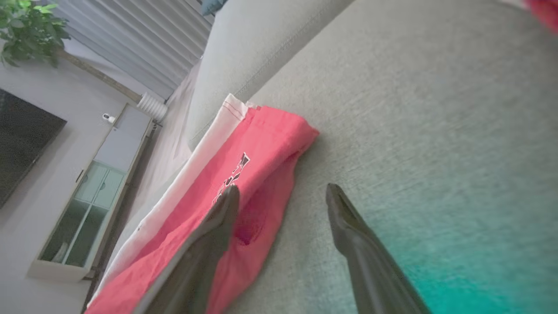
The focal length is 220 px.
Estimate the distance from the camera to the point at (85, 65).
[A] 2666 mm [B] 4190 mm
[A] 2666 mm
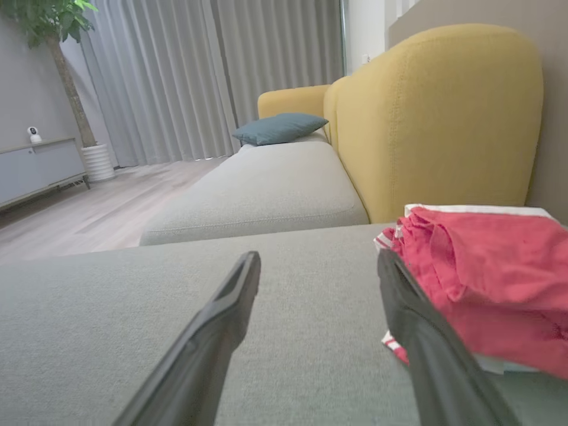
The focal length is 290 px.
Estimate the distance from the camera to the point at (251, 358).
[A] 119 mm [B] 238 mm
[B] 238 mm
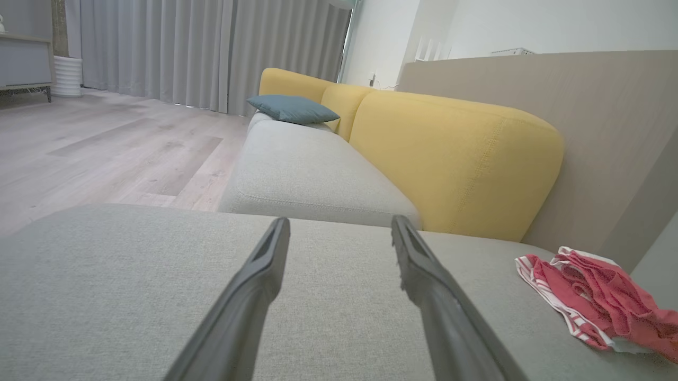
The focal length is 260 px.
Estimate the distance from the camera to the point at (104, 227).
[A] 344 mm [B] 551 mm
[A] 344 mm
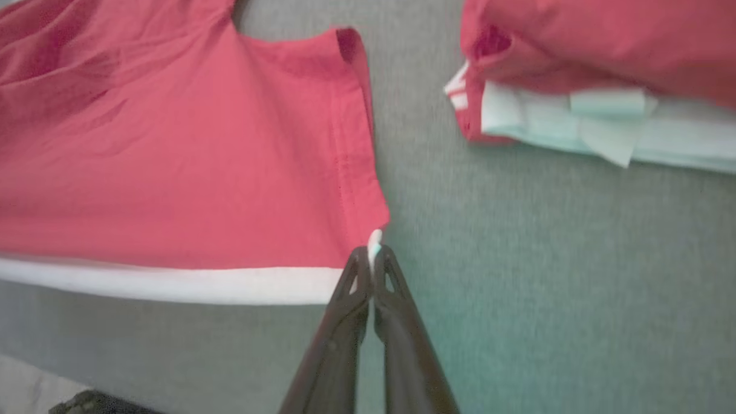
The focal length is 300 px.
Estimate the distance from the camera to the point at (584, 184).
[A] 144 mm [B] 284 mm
[A] 144 mm
